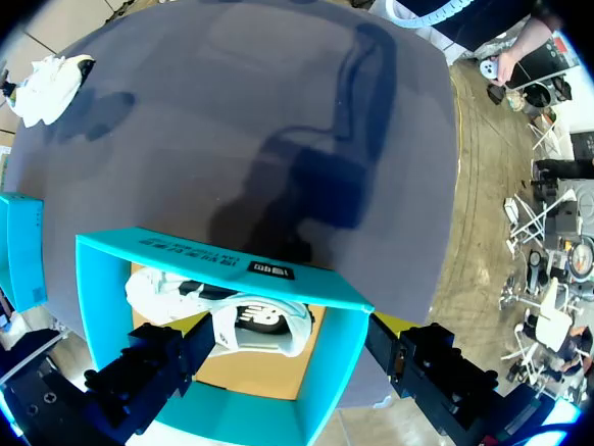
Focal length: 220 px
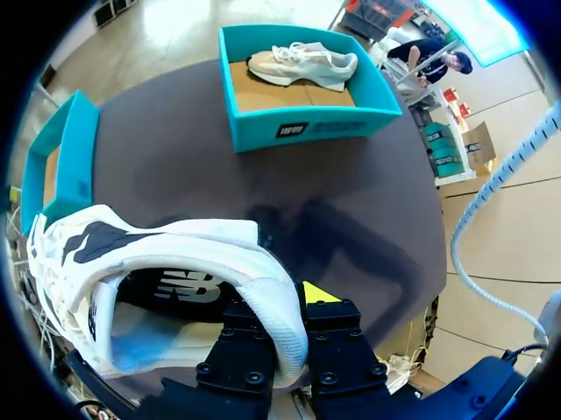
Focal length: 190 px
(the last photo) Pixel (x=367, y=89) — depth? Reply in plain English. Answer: From the lens, pixel (x=367, y=89) is about 38.8 cm away.
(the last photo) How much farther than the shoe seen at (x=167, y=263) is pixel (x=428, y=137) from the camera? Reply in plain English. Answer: Pixel (x=428, y=137) is farther from the camera than the shoe seen at (x=167, y=263) by 109.4 cm.
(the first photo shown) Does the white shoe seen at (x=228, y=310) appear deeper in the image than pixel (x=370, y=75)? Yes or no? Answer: No
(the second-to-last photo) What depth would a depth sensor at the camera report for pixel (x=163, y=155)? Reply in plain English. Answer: Looking through the camera, pixel (x=163, y=155) is about 30.6 cm away.
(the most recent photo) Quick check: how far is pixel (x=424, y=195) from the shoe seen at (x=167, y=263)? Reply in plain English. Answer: A straight line from pixel (x=424, y=195) to the shoe seen at (x=167, y=263) would be 69.7 cm long.
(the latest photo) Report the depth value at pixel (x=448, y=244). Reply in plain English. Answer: The depth of pixel (x=448, y=244) is 143.0 cm.
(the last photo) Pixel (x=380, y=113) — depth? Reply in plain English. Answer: The depth of pixel (x=380, y=113) is 31.2 cm.
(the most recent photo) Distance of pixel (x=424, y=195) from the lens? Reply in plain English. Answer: Pixel (x=424, y=195) has a depth from the camera of 52.5 cm.
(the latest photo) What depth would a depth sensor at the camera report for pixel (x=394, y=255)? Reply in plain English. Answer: The estimated depth of pixel (x=394, y=255) from the camera is 46.2 cm.
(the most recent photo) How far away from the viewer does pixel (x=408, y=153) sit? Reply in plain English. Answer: Pixel (x=408, y=153) lies at roughly 51.4 cm from the camera.
